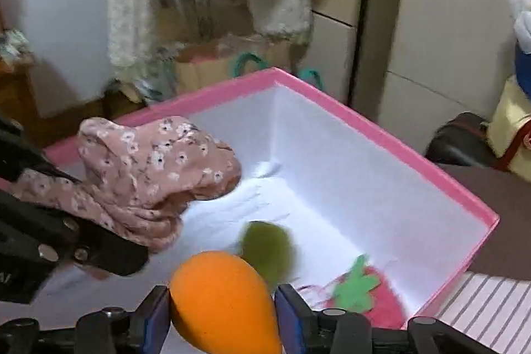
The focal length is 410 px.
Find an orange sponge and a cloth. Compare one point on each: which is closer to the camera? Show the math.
Orange sponge: at (222, 305), depth ≈ 12.8 cm
Cloth: at (146, 172), depth ≈ 16.8 cm
Comparison: 12.8 < 16.8
Closer to the camera: orange sponge
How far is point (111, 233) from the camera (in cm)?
15.4
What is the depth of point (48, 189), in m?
0.150
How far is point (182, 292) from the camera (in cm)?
13.3
